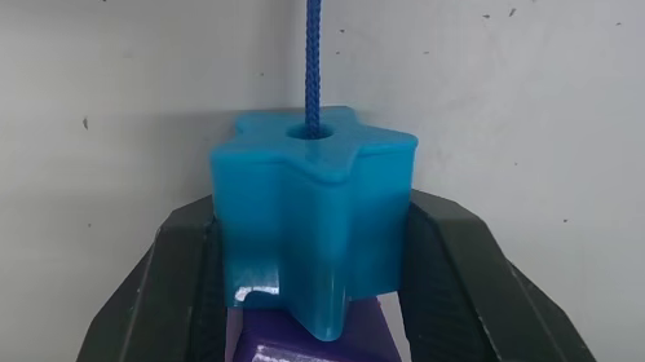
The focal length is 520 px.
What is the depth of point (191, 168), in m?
0.102
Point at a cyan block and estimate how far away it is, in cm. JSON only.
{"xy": [310, 212], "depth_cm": 7.5}
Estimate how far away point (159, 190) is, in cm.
10.4
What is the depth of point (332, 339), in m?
0.082
